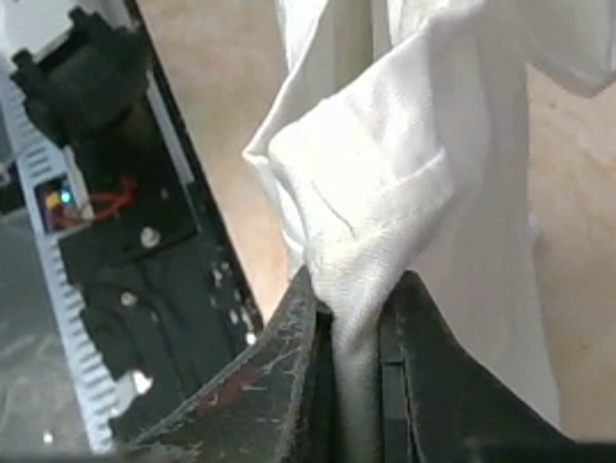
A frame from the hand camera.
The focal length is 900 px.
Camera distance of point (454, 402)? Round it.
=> Approximately 9 cm.
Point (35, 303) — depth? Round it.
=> The depth is 69 cm.
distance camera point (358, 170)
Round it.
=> I'd estimate 13 cm.
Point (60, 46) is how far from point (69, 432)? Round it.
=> Roughly 26 cm in a straight line.
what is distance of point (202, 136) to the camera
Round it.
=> Around 74 cm.
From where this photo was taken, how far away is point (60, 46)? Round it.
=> Roughly 60 cm from the viewpoint.
